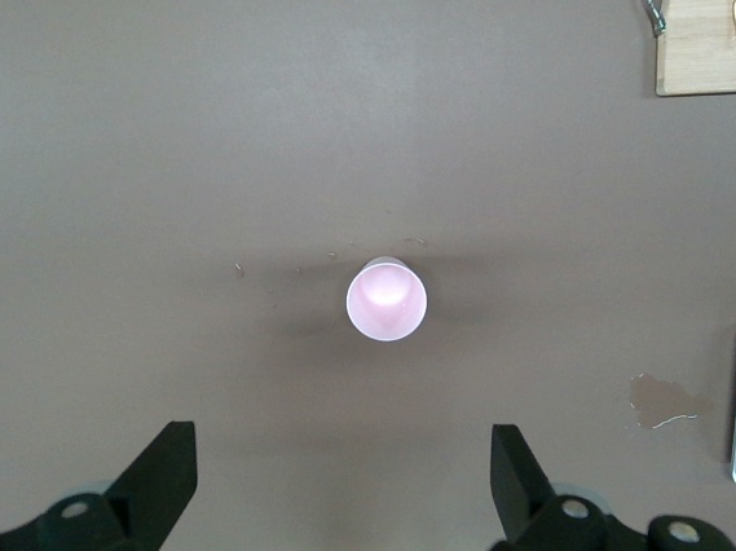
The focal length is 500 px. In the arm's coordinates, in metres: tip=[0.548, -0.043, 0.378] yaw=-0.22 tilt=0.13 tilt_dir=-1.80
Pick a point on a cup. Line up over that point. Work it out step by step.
Cup: at (387, 298)
Where the gripper would land: (368, 226)
Gap right in the picture ≈ 0.019 m
Gap up in the picture ≈ -0.080 m
Picture right, in the arm's axes = (cos(yaw), sin(yaw)) = (cos(-0.22), sin(-0.22)) = (0.976, -0.218)
Picture up, in the arm's axes = (-sin(yaw), cos(yaw)) = (0.218, 0.976)
Move = gap right × picture right + gap up × picture up = 0.019 × (0.976, -0.218) + (-0.080) × (0.218, 0.976) = (0.001, -0.082) m
New position = tip + move = (0.548, -0.043) + (0.001, -0.082) = (0.549, -0.125) m
Distance to move = √(0.001² + (-0.082)²) = 0.082 m
Lined up already (within 0.02 m)? 0.082 ≥ 0.02, so no
